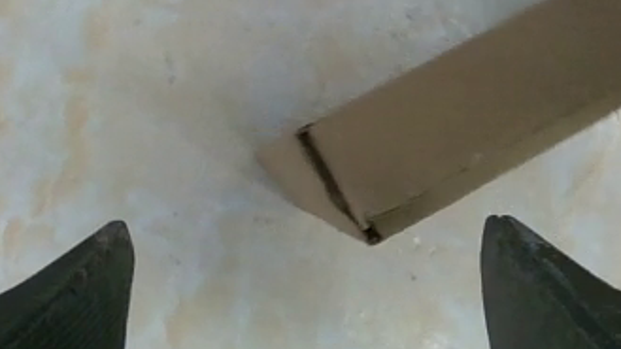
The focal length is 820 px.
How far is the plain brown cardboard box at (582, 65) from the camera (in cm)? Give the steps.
True span ≈ 3.0 cm
Opposite edges: (548, 1), (608, 114)
Apparent span = √((608 − 548)² + (114 − 1)²) = 128 px
Distance = focal length × true span ÷ apparent span = 820 × 3.0 ÷ 128 = 19.2 cm
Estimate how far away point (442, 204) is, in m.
0.185
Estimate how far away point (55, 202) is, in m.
0.307
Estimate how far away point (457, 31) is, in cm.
32.7
